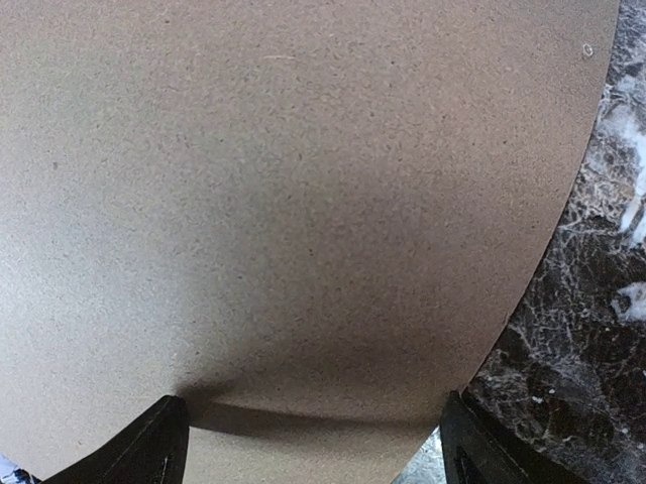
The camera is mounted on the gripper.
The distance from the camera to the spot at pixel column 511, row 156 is 7.8cm.
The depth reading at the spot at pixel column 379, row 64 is 7.3cm.
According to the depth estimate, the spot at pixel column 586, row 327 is 7.4cm from the camera.
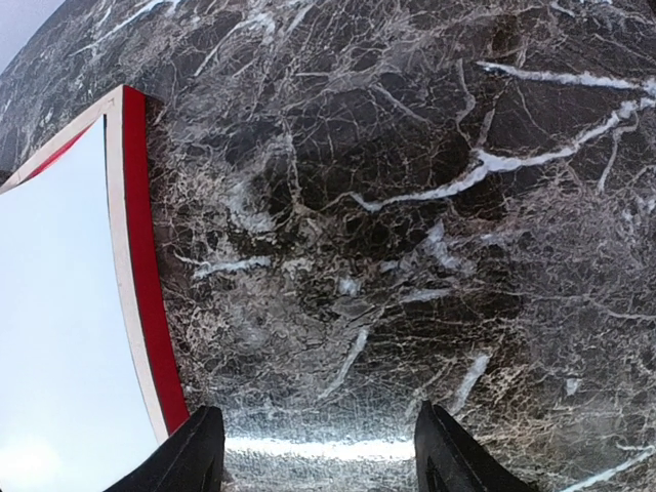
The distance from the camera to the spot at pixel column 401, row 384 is 14.3cm.
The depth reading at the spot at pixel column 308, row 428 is 15.7cm.
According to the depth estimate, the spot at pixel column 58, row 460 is 23.7cm from the camera.
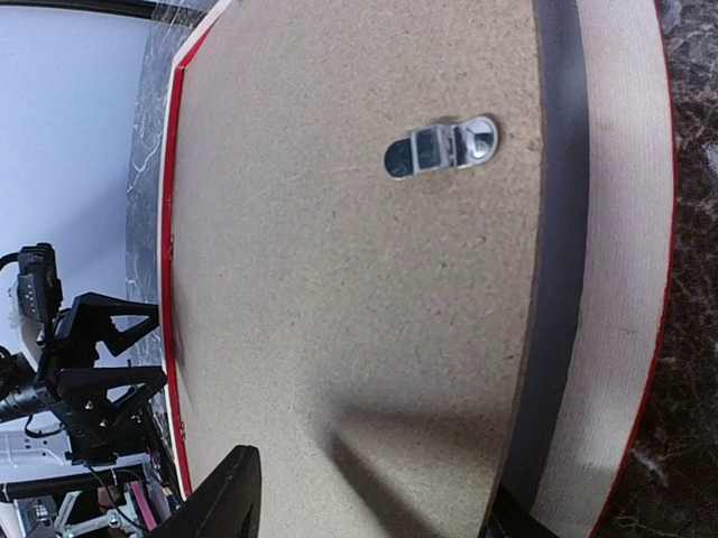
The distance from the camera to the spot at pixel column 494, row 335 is 6.9cm.
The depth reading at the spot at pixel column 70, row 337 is 24.7cm.
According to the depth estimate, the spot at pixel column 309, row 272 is 12.2cm from the camera.
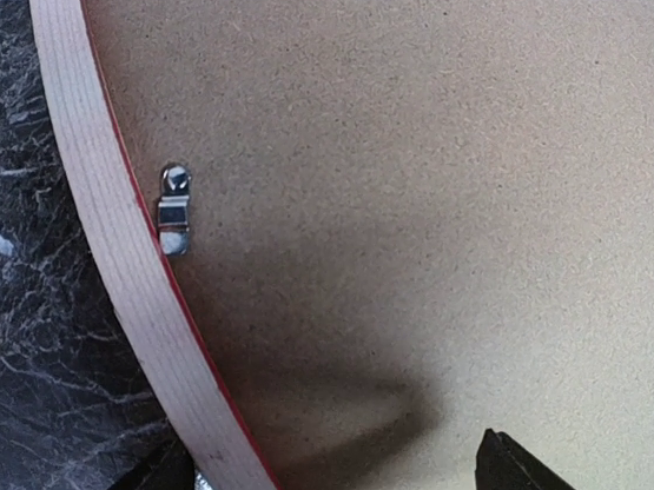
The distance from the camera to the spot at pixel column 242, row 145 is 10.3cm.
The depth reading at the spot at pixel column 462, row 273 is 11.3cm.
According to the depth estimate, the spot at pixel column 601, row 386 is 12.1cm from the camera.
